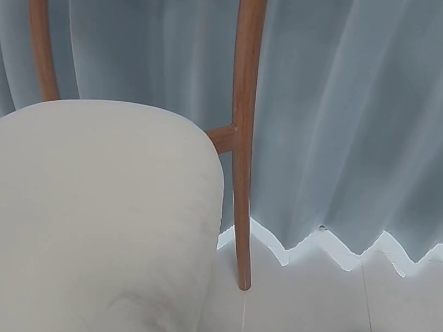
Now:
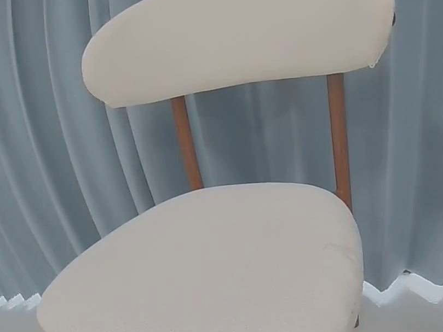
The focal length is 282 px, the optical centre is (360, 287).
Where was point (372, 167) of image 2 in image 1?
[302, 95]
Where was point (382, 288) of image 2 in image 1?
[288, 246]
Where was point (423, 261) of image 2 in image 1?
[343, 222]
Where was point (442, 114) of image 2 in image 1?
[420, 51]
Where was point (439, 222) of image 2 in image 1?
[373, 185]
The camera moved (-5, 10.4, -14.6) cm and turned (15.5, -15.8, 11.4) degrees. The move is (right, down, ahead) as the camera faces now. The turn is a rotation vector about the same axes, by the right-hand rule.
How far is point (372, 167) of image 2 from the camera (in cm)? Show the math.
Same point in image 1: (302, 95)
Lens distortion: too large to triangulate
Depth by eye ≈ 65.0 cm
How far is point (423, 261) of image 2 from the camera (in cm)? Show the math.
Same point in image 1: (343, 222)
Lens distortion: small
With the camera's turn undone = (343, 222) rotated by (-15.5, 15.8, -11.4) degrees = (416, 296)
Parallax in y = 296 − 261 = 35 px
Pixels from centre = 296 − 287 = 9 px
Depth = (focal length × move down − pixels from centre × move ahead) / parallax = (282 × 10.4 − 9 × (-14.6)) / 35 = (2932.8 − (-131.4)) / 35 = 3064.2 / 35 = 87.5 cm
